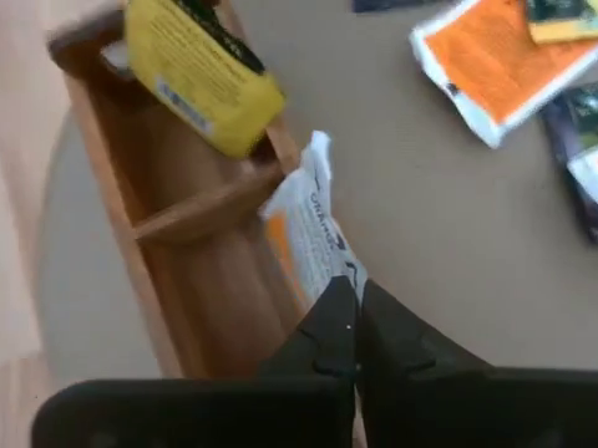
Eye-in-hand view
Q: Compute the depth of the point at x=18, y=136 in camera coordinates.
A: 23.2 centimetres
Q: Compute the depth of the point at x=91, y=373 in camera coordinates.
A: 20.0 centimetres
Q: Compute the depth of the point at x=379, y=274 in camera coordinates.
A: 18.8 centimetres
